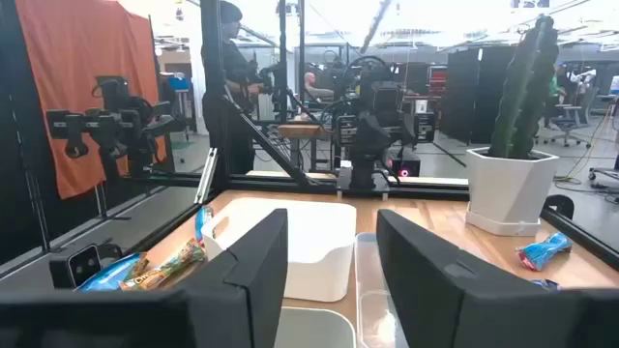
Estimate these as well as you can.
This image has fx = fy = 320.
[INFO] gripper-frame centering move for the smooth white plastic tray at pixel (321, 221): right: 0.9 centimetres / down: 19.0 centimetres
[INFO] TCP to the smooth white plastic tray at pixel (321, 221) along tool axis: 34.4 centimetres
